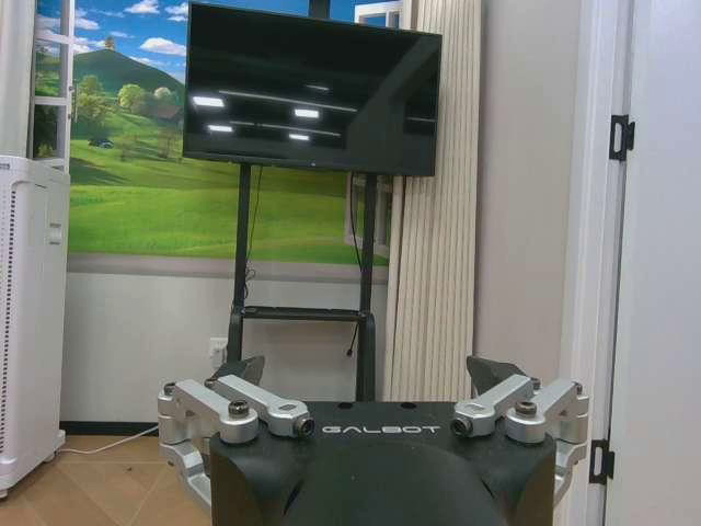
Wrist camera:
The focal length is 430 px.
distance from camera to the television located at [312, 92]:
1.61 m
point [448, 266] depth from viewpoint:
1.80 m
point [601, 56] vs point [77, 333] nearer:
point [601, 56]
